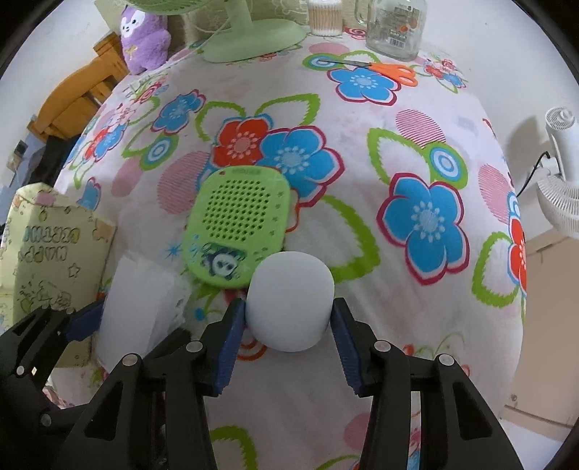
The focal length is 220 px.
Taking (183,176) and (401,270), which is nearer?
(401,270)

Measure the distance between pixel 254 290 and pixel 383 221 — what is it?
9.7cm

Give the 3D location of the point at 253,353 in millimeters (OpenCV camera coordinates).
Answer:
(-22, 68, 130)

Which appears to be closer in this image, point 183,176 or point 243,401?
point 243,401

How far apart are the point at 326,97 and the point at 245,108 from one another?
0.083 metres

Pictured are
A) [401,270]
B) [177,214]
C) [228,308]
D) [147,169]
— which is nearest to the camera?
[228,308]

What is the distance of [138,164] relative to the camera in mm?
194

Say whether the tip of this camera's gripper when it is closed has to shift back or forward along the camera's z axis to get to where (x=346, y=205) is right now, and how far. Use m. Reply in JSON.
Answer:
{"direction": "forward", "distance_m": 0.020}

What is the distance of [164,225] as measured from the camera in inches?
6.51

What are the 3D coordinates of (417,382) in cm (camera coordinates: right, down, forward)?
(4.8, 5.0, 6.1)

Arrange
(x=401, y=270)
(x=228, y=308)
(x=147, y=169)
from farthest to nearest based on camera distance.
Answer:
1. (x=147, y=169)
2. (x=401, y=270)
3. (x=228, y=308)

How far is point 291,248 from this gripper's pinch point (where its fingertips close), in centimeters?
4.0

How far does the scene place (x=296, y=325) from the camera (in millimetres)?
107

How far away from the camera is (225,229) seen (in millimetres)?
149

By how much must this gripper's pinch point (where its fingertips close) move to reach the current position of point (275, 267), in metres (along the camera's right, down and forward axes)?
(-0.008, -0.026, -0.010)

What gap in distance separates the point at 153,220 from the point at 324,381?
18.2 cm

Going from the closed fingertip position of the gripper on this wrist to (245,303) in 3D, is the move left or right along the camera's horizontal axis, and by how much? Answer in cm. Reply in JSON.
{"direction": "left", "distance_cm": 2.4}

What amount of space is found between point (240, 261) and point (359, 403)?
123mm

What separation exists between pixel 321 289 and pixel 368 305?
41 millimetres

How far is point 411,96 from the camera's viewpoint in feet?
0.578

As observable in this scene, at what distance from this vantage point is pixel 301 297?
4.35 inches

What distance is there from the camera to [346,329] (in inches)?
3.50

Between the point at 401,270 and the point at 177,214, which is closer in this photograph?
the point at 401,270

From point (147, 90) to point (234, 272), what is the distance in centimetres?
37.4

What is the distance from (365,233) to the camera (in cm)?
14.3

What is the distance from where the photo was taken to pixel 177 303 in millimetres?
112

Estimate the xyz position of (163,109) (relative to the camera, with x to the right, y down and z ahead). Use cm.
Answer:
(-16.4, -18.3, 22.0)
